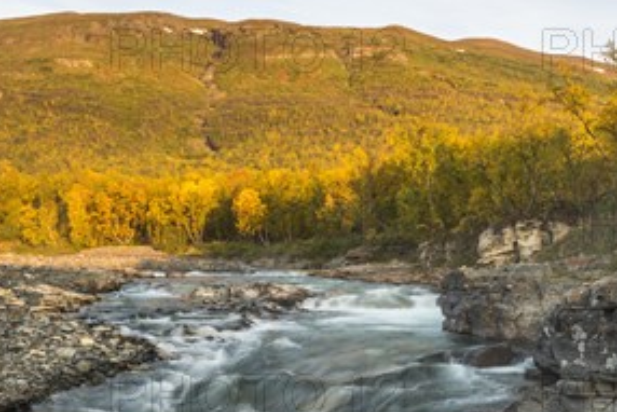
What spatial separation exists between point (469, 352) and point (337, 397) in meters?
4.64

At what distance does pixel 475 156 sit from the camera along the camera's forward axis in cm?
5754

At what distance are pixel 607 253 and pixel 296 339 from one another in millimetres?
11791

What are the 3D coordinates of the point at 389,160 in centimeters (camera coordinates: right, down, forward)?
(828, -445, 7210)

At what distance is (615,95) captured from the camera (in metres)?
34.1

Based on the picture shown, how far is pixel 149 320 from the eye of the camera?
999 inches

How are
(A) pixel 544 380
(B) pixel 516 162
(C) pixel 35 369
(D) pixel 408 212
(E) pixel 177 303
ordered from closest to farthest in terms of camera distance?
(A) pixel 544 380, (C) pixel 35 369, (E) pixel 177 303, (B) pixel 516 162, (D) pixel 408 212

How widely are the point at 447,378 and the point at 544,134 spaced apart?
125 ft

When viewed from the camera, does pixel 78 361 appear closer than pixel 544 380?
No

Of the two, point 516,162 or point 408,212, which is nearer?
point 516,162

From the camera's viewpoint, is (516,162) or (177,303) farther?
(516,162)

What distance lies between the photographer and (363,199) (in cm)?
7071

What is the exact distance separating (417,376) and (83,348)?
321 inches

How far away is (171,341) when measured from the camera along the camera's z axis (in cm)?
2059

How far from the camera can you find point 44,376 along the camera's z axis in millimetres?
14032

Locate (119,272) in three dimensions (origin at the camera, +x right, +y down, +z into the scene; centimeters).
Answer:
(-1397, 505, 5197)

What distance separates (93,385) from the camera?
1462 cm

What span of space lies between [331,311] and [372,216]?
130ft

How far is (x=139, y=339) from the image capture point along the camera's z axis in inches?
783

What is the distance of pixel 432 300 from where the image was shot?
108 feet

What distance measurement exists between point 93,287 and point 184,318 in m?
11.6

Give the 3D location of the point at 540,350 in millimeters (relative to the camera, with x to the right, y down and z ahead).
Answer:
(3816, 2380, 11251)

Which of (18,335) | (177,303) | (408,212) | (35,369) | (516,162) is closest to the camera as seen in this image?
(35,369)
